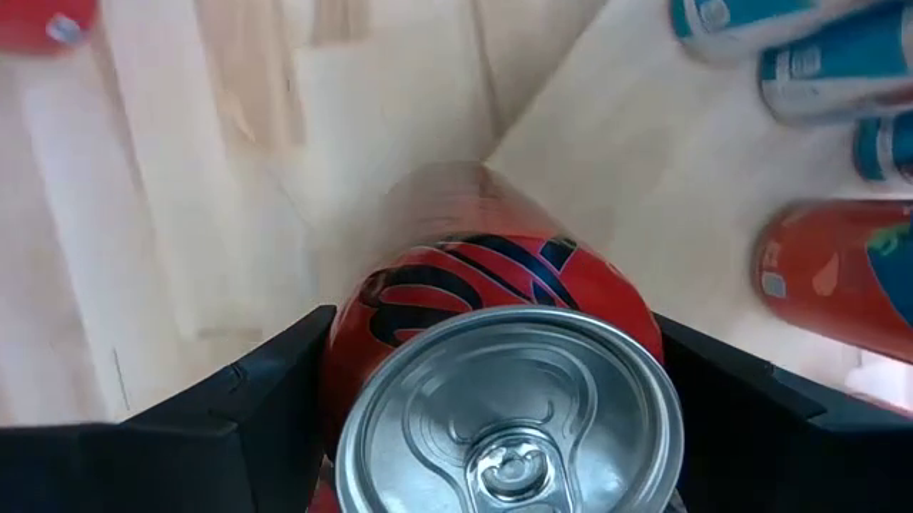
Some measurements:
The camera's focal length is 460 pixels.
[request] If an editor dragged the two together until they overlapped, respecting occlusion by depth, which of the blue-tabbed can seen at (728, 29) or the silver can seen at (515, 418) would get covered?
[reply] The blue-tabbed can
[request] A list of the two items meant to run from left to right was accidentally written right to left. Which item heads that mistaken list, the blue-tabbed can seen at (728, 29) or the red can seen at (482, 254)?
[reply] The blue-tabbed can
[request] Leaving out the nearer of the silver can seen at (515, 418) and the blue-tabbed can seen at (728, 29) to the camera, is the silver can seen at (515, 418) the one left?
[reply] No
[request] Reading the picture as a north-up map, is the blue-tabbed can seen at (728, 29) further south than the red can seen at (482, 254)?
[reply] No
[request] Trimming the picture from its left side, which would disappear sooner: the blue-tabbed can seen at (728, 29) or the red can seen at (482, 254)?
[reply] The red can
